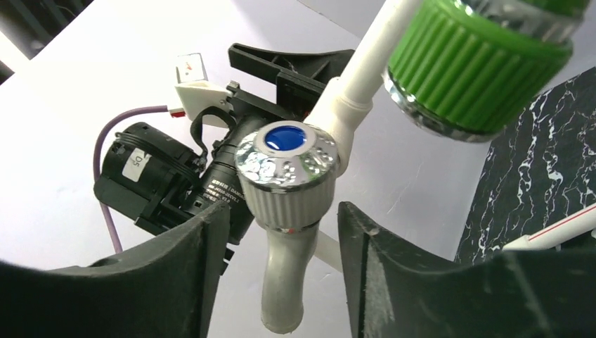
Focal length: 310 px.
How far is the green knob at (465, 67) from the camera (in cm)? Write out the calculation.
Physical span ≈ 3.4 cm
Opposite edges: (399, 44), (537, 92)
Span in the image = √((537 - 399)² + (92 - 44)²) = 146 px
Depth = focal length · physical span / span in the image = 310 · 3.4 / 146 = 7.2 cm
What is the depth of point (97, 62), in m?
0.64
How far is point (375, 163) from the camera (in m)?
0.70
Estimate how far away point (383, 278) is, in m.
0.07
